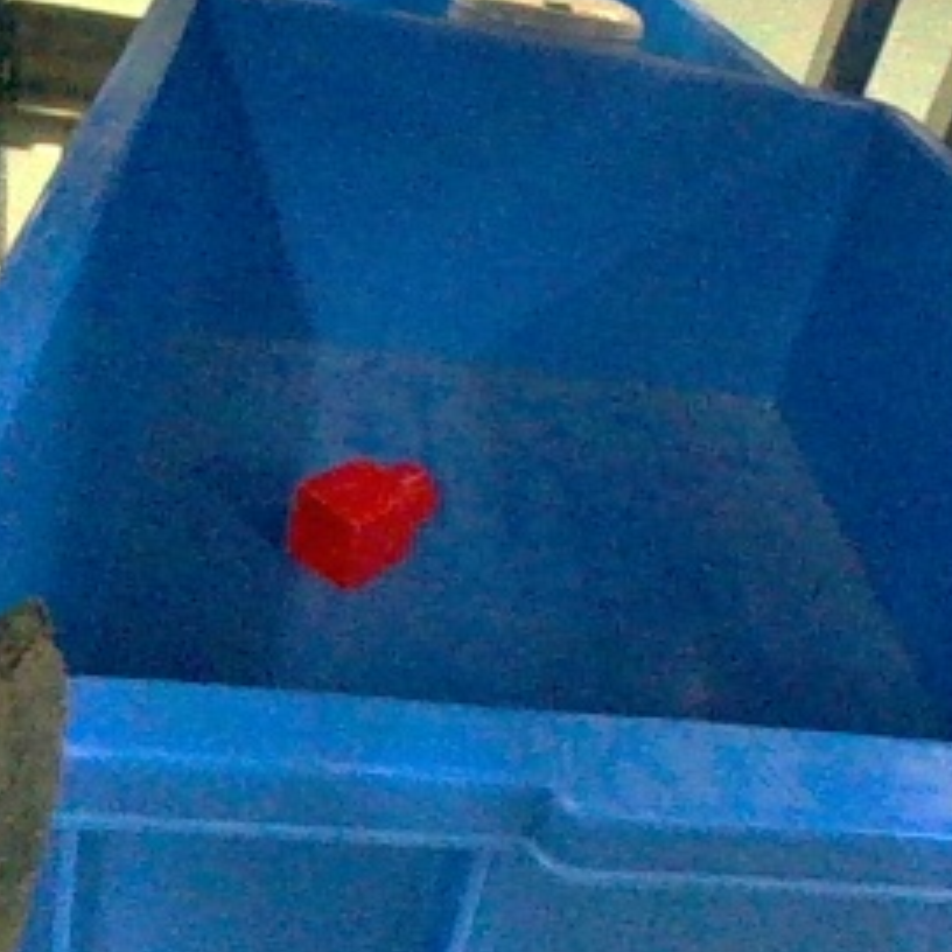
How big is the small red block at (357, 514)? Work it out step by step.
Actual size ≈ 4.8 cm
Edge pixels: (320, 572), (388, 466)
Size in the image = √((388 - 320)² + (572 - 466)²) = 126 px
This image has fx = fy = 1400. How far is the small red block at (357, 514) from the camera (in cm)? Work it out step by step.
Depth = focal length · actual size / size in the image = 1400 · 4.8 / 126 = 53.3 cm
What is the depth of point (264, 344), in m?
0.689
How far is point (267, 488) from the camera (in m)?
0.586
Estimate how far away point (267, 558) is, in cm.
54.7
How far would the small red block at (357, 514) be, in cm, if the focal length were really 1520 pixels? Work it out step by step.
Depth = focal length · actual size / size in the image = 1520 · 4.8 / 126 = 57.9 cm
